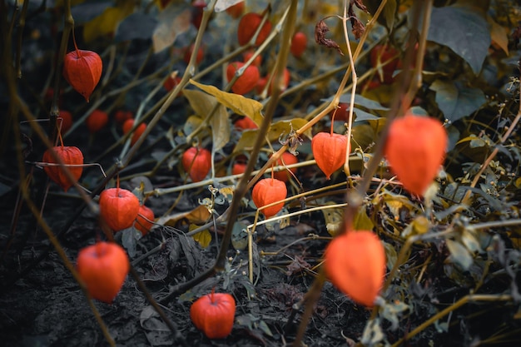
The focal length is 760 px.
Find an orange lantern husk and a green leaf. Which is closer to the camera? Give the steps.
Orange lantern husk: at (356, 265), depth ~ 48.8 cm
Green leaf: at (235, 102), depth ~ 78.6 cm
Compare the depths: 48.8 < 78.6
Closer to the camera: orange lantern husk
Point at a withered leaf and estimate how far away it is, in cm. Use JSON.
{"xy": [322, 38], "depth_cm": 73.8}
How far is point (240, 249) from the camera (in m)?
0.830
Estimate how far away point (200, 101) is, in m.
0.918
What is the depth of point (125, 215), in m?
0.668
